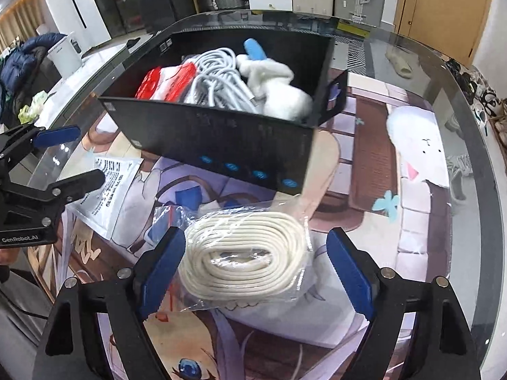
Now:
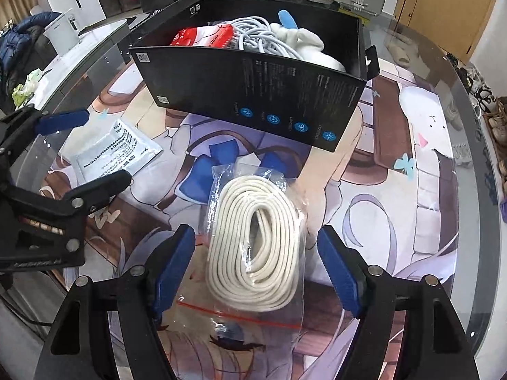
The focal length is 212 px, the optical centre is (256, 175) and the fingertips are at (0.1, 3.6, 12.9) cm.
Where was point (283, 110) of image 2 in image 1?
[239, 158]
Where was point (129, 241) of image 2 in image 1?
[107, 277]
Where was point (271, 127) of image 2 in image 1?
[233, 173]
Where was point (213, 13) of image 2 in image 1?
[183, 48]
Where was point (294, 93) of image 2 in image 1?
[243, 143]
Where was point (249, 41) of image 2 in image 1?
[207, 81]
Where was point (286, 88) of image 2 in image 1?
[234, 138]
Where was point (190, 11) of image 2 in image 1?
[161, 48]
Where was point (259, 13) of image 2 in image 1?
[230, 44]
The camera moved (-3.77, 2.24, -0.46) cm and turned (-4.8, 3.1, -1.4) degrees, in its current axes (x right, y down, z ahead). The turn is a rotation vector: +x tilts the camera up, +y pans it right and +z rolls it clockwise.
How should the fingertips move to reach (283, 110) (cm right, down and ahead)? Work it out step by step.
In image 1: (239, 158)
Lens distortion: small
Without the rotation = (239, 158) rotated by (4.8, -3.1, 1.4) degrees = (228, 139)
Disparity in x = 228 − 283 = -55 px
Pixels from centre = 228 − 256 = -28 px
Depth = (focal length × move right − pixels from centre × move ahead) ÷ disparity = (212 × (-3.77) − (-28) × (-0.46)) ÷ (-55) = (-799.24 − 12.88) ÷ (-55) = -812.12 ÷ (-55) = 14.8 cm
Right of the camera ≈ 2.0 cm
Down from the camera ≈ -4.8 cm
From the fingertips = (right, down, depth) − fingertips = (2.0, -4.8, 14.8) − (0.1, 3.6, 12.9) = (1.9, -8.4, 1.9) cm
Would closing now pinch that exact spot? no
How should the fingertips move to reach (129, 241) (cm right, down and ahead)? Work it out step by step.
In image 1: (107, 277)
Lens distortion: too large to triangulate
Depth ≈ 13.3 cm
Right of the camera ≈ -9.6 cm
Down from the camera ≈ 5.0 cm
From the fingertips = (right, down, depth) − fingertips = (-9.6, 5.0, 13.3) − (0.1, 3.6, 12.9) = (-9.7, 1.4, 0.4) cm
Would closing now pinch that exact spot? no
